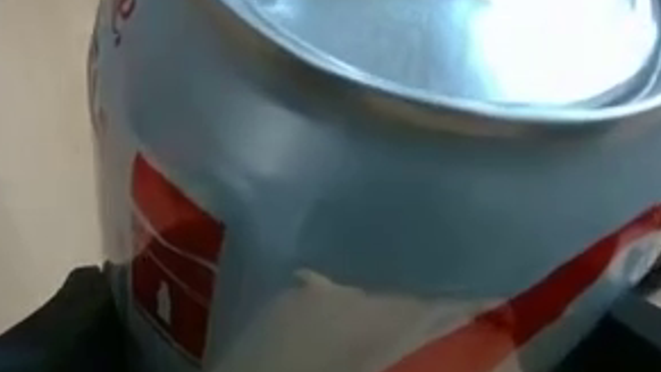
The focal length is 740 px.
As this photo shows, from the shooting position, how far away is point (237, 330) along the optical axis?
0.070 meters

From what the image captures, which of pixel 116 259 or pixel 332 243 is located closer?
pixel 332 243

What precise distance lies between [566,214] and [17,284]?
14.2cm

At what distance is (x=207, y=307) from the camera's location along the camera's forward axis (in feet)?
0.231

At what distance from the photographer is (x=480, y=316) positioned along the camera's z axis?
0.215ft

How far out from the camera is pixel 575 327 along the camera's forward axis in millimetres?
76

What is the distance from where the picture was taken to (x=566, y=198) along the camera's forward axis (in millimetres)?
62

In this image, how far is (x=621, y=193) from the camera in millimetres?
64

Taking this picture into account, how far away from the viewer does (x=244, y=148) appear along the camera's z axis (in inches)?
2.36

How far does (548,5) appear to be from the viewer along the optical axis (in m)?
0.069

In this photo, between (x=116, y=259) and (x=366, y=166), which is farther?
(x=116, y=259)

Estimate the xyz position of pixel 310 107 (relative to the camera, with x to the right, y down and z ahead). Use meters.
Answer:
(-0.002, -0.006, 0.059)

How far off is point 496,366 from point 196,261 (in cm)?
3.2

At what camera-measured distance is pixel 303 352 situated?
0.228 ft

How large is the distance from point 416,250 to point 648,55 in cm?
2.8

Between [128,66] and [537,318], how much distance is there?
0.144 ft

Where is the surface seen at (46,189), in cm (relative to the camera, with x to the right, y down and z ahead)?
(-7.3, 0.1, 18.6)

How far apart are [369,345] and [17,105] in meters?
0.164

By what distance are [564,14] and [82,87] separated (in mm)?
169

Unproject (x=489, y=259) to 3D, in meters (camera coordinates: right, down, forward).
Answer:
(0.013, 0.006, 0.062)
